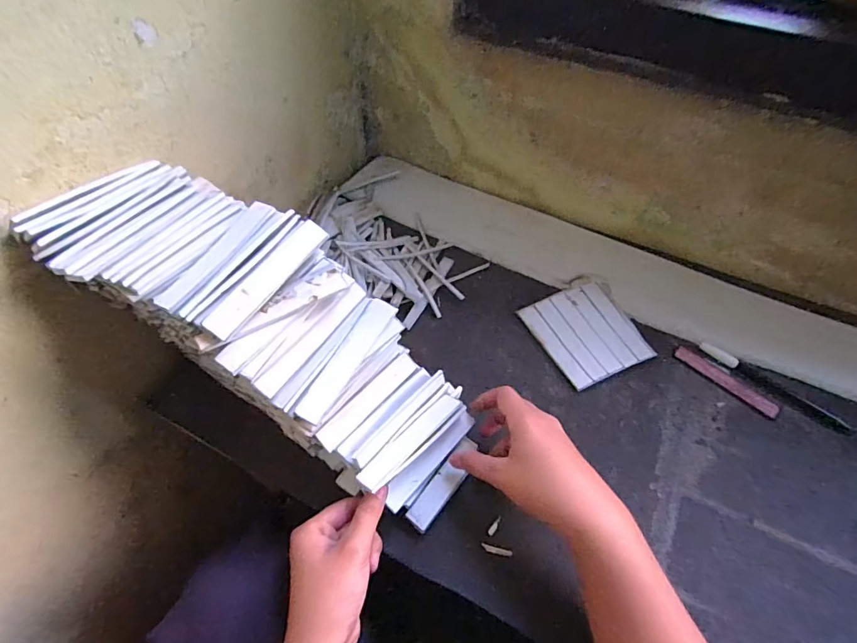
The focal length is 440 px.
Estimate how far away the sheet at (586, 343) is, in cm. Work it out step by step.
Edge pixels: (516, 312), (656, 355)
Physical size ≈ 16.1 cm
Apparent size = √((656 − 516)² + (355 − 312)²) = 146 px
Distance = focal length × physical size ÷ apparent size = 440 × 16.1 ÷ 146 = 48.5 cm
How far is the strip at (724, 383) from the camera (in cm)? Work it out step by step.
Edge pixels: (676, 348), (778, 415)
Physical size ≈ 12.6 cm
Apparent size = √((778 − 676)² + (415 − 348)²) = 122 px
Distance = focal length × physical size ÷ apparent size = 440 × 12.6 ÷ 122 = 45.4 cm
